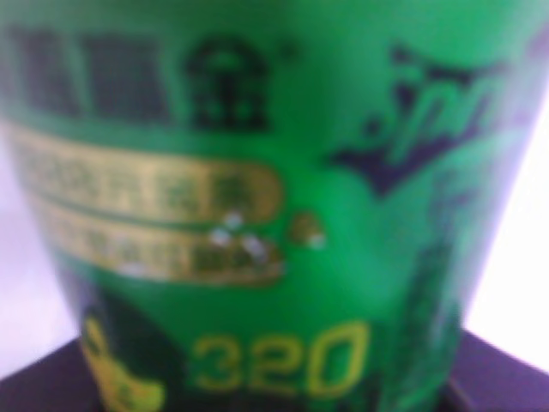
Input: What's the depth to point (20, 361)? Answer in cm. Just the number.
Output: 22.8
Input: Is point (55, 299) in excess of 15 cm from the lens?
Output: Yes
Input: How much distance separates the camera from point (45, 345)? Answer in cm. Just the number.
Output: 24.7
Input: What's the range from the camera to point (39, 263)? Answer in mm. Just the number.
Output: 239
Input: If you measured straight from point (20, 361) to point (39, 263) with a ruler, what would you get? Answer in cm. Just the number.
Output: 5.3
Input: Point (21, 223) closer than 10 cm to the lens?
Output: No
